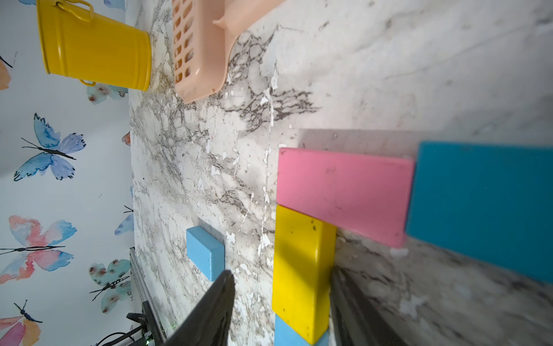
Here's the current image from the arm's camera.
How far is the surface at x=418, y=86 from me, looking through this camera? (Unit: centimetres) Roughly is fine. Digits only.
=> 7
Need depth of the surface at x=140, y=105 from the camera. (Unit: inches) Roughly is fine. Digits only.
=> 15
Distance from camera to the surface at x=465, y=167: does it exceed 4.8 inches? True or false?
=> False.
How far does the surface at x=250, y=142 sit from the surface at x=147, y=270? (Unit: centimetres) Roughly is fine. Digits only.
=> 47
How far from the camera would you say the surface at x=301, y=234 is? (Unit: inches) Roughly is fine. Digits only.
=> 4
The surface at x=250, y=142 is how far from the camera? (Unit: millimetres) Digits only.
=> 144
